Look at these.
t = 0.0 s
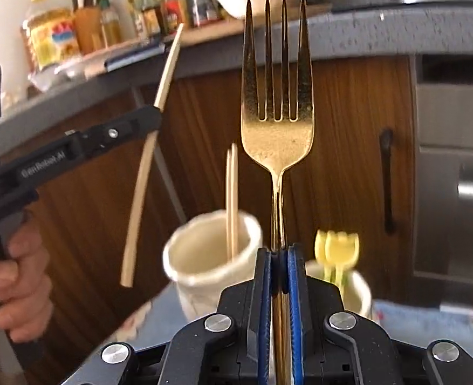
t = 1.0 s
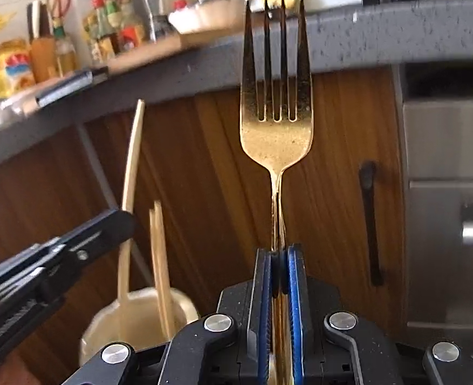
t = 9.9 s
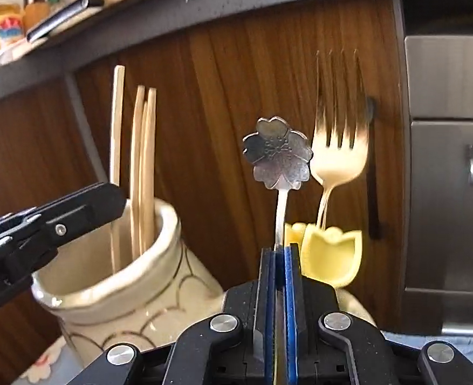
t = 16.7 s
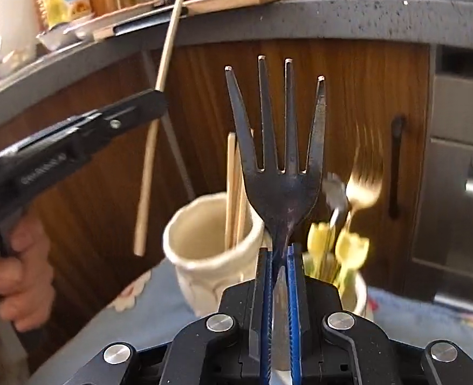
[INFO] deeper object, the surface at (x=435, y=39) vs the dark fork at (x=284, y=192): The surface at (x=435, y=39).
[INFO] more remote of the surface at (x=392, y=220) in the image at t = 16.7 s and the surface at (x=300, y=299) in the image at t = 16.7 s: The surface at (x=392, y=220) in the image at t = 16.7 s.
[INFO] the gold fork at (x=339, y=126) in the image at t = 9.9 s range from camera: 0.141 m.
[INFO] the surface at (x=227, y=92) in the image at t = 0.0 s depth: 0.469 m.
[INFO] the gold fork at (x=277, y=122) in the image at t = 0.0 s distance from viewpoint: 0.133 m.
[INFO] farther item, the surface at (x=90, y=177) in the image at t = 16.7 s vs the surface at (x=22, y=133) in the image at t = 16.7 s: The surface at (x=90, y=177) in the image at t = 16.7 s.
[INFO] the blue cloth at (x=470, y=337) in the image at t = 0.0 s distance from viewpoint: 0.245 m.
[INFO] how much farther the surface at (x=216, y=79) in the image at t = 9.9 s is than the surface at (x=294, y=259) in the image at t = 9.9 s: 0.235 m.
